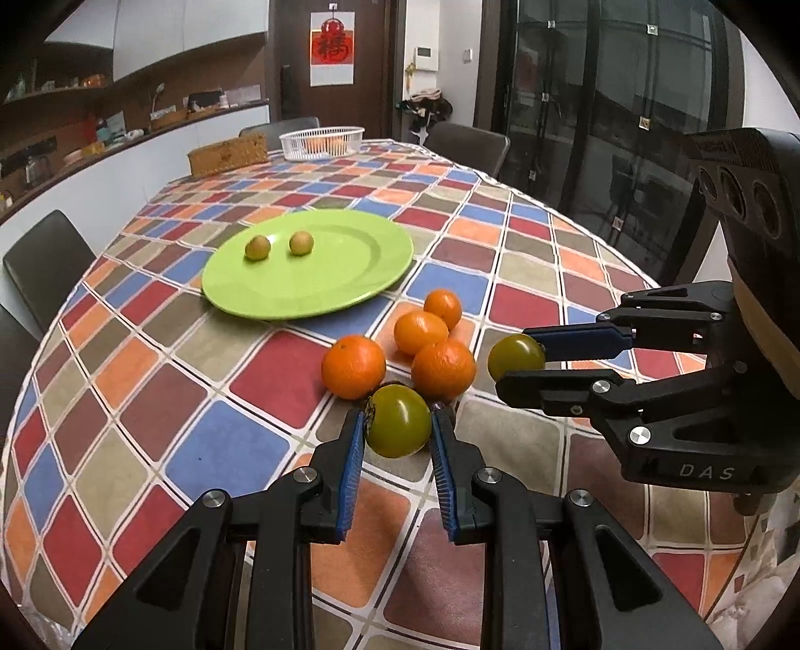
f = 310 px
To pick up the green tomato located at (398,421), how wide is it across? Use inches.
Around 1.0 in.

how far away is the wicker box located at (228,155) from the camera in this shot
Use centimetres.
Around 70.3 cm.

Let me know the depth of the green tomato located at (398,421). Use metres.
Around 0.109 m.

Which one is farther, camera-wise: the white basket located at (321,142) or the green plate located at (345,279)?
The white basket.

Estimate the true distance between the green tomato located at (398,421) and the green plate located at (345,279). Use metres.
Around 0.200 m.

